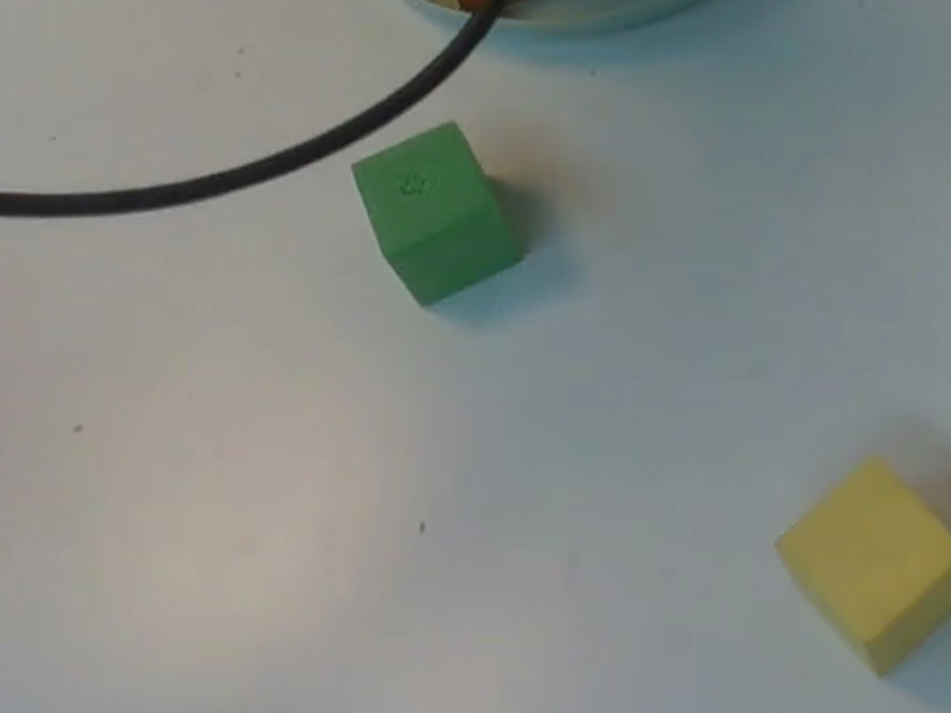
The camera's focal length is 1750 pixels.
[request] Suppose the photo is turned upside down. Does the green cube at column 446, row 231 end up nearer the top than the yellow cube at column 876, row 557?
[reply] No
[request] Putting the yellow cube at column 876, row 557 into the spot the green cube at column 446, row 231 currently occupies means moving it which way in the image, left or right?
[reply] Left
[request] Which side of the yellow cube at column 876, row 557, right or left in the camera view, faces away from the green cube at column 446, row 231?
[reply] Right
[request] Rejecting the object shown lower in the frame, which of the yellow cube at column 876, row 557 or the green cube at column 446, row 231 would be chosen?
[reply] The green cube
